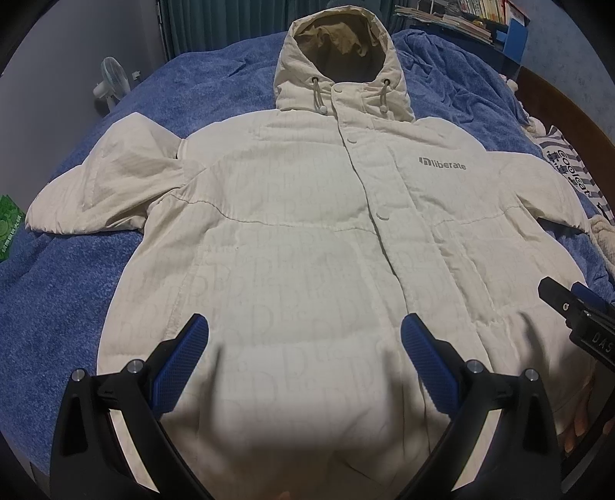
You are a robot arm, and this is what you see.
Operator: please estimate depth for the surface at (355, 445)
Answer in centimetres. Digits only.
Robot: 9.7
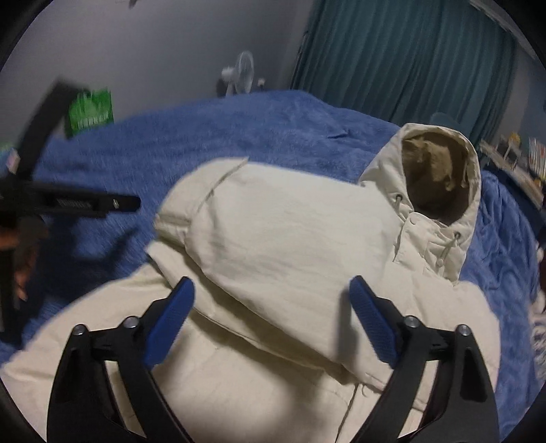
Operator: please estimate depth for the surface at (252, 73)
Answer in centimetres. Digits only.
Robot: 147.0
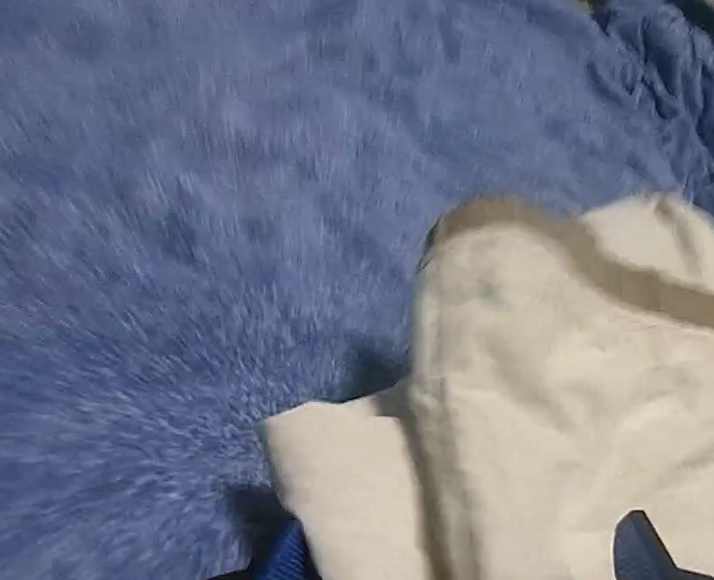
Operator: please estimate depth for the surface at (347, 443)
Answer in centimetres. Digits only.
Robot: 13.2
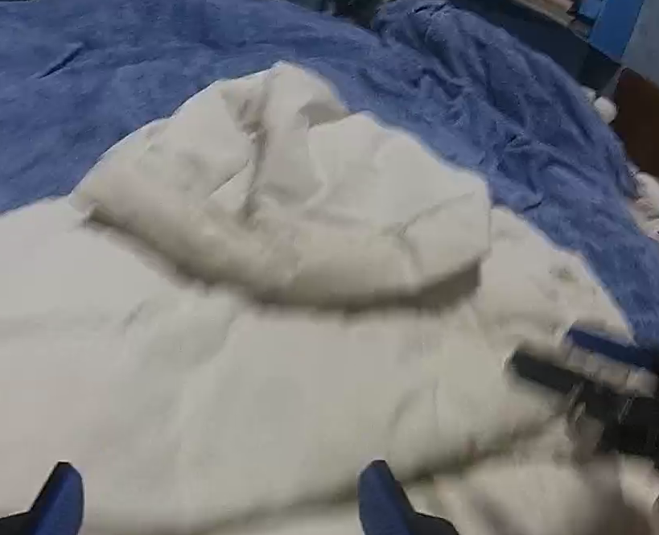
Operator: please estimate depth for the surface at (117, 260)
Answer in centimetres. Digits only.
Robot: 24.3
